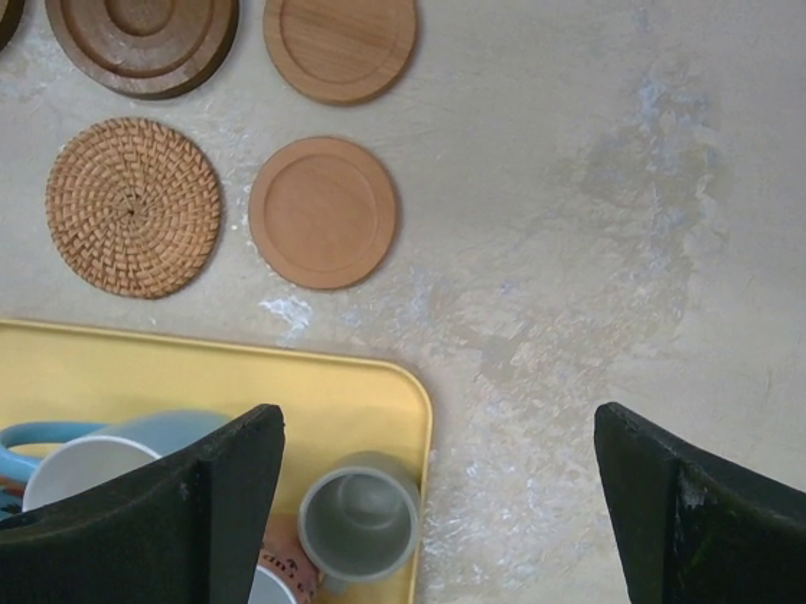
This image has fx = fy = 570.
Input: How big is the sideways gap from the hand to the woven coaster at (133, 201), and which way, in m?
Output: left by 0.187
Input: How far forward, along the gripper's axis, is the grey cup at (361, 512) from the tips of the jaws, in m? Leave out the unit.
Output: 0.064
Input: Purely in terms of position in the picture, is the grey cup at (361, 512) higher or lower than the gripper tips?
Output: lower
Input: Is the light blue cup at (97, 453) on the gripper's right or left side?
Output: left
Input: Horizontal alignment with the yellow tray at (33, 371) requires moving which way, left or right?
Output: left
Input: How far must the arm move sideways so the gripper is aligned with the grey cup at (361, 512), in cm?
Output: left by 5.0
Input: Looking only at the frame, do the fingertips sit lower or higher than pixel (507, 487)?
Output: higher
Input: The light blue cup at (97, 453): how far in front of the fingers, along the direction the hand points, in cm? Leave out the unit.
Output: 4.8
